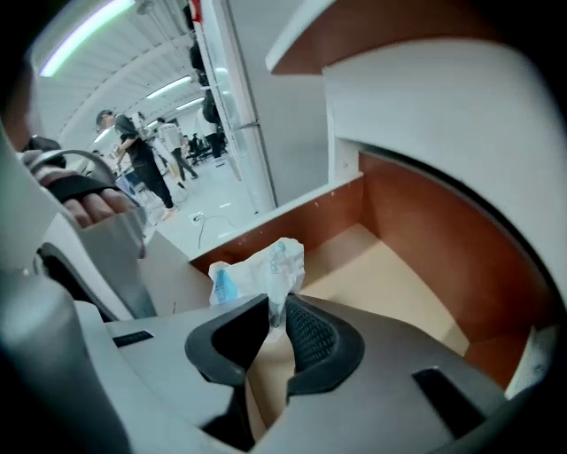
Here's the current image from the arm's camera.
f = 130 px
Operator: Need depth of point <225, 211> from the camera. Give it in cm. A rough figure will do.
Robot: ~128 cm
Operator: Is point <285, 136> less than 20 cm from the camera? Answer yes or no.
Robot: no
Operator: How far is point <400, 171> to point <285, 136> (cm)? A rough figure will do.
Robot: ~43 cm
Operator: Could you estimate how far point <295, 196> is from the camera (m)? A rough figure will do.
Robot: ~0.61 m
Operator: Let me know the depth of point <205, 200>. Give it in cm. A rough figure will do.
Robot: ~151 cm
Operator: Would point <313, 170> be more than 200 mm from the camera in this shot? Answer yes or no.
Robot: yes
